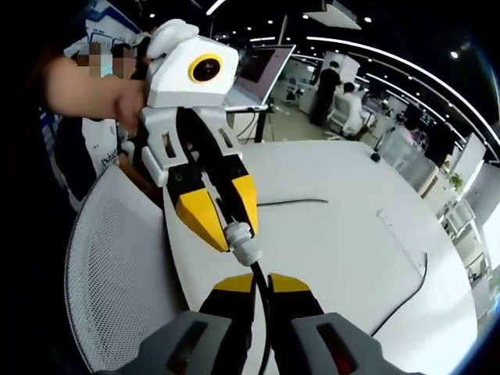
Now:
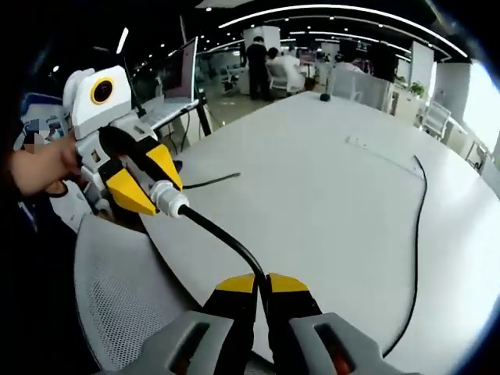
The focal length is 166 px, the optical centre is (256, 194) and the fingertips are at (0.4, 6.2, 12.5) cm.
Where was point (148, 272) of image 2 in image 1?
[150, 253]
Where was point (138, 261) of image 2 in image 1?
[145, 237]
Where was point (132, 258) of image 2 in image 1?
[141, 232]
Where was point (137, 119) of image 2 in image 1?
[225, 121]
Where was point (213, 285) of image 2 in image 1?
[212, 285]
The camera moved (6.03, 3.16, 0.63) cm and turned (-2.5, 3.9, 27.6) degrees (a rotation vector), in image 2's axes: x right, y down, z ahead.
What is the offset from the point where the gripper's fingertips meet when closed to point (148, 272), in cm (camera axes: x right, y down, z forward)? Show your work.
Match in image 1: (150, 253)
Lens distortion: too large to triangulate
Depth ≈ 23.6 cm
Right of the camera ≈ -20.2 cm
Down from the camera ≈ 14.6 cm
Offset = (right, down, depth) - fingertips = (-20.2, 14.6, 23.6) - (0.4, 6.2, 12.5) = (-20.6, 8.4, 11.1) cm
Is that point where the fingertips would close? no
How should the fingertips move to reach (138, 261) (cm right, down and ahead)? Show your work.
Match in image 1: (145, 237)
Lens distortion: too large to triangulate
Depth ≈ 23.7 cm
Right of the camera ≈ -22.5 cm
Down from the camera ≈ 12.8 cm
Offset = (right, down, depth) - fingertips = (-22.5, 12.8, 23.7) - (0.4, 6.2, 12.5) = (-22.9, 6.6, 11.2) cm
Is that point where the fingertips would close? no
